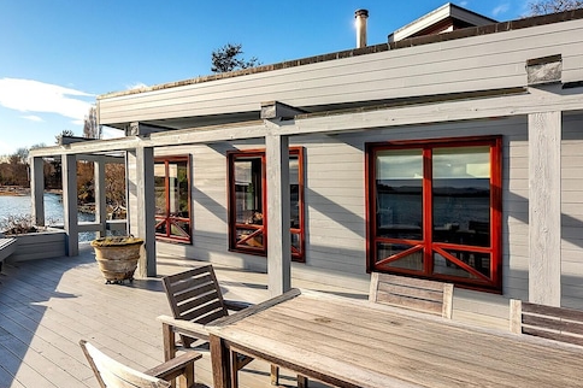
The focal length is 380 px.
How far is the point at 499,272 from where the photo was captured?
4.67 m

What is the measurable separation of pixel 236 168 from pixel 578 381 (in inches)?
235

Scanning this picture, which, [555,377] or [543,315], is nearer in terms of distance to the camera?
[555,377]

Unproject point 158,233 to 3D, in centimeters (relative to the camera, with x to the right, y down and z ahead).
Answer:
(-300, 88, 819)

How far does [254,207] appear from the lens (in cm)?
692

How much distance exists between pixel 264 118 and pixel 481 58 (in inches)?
98.7

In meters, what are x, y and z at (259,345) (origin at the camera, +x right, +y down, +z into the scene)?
(-0.17, 0.78, 1.91)

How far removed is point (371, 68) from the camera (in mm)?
5075

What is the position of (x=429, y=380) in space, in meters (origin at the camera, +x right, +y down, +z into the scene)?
(0.56, 0.77, 1.60)

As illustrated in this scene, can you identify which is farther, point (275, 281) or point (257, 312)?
point (275, 281)

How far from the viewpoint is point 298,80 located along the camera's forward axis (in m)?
5.65

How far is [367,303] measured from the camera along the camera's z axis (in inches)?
102

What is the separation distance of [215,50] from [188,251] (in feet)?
54.8

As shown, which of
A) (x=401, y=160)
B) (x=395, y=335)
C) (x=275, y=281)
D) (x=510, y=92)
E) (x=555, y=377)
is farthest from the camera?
(x=401, y=160)

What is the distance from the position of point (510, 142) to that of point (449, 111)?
1.60 m

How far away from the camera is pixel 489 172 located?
4.72 meters

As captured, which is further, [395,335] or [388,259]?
[388,259]

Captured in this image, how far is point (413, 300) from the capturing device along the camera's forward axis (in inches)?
108

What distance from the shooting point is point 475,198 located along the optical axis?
4848mm

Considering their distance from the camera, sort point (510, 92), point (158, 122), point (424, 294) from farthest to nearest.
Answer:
point (158, 122)
point (510, 92)
point (424, 294)

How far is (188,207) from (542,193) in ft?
19.8

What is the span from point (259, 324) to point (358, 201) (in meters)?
3.67

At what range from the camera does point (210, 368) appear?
3132mm
